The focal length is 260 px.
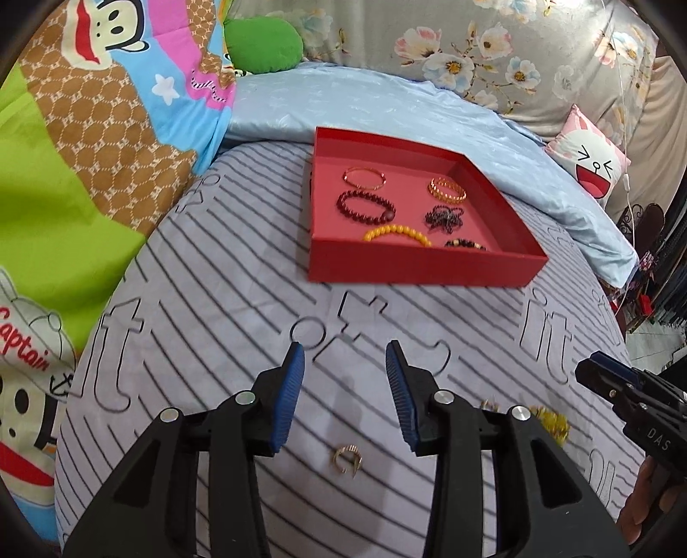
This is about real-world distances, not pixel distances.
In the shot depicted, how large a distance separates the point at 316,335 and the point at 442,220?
20.4 cm

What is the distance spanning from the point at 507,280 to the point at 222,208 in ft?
1.014

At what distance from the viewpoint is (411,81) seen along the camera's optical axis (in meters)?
0.860

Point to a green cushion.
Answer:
(261, 45)

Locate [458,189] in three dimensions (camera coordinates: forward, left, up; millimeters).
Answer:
(362, -176, 137)

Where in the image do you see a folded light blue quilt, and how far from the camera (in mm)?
[386, 99], 575 mm

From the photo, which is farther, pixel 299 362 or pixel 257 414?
pixel 299 362

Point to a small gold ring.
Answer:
(345, 459)

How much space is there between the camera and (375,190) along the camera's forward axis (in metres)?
0.322

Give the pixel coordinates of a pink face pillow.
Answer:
(593,159)

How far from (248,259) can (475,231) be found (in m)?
0.269

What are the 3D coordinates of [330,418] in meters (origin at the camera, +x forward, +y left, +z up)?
(0.150, 0.008, -0.088)

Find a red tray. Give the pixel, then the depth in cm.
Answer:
(425, 269), 21.1 cm

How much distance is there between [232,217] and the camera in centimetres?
24.9

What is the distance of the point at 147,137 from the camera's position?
0.810ft

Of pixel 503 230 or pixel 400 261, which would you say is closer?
pixel 400 261

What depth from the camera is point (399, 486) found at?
12.5cm

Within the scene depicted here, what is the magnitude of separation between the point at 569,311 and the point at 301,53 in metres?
1.166

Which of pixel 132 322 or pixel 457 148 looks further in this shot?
pixel 457 148

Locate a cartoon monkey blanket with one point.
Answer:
(85, 128)

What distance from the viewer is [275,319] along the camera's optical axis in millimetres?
188

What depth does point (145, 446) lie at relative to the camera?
0.048m

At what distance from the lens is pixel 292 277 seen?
0.215 m
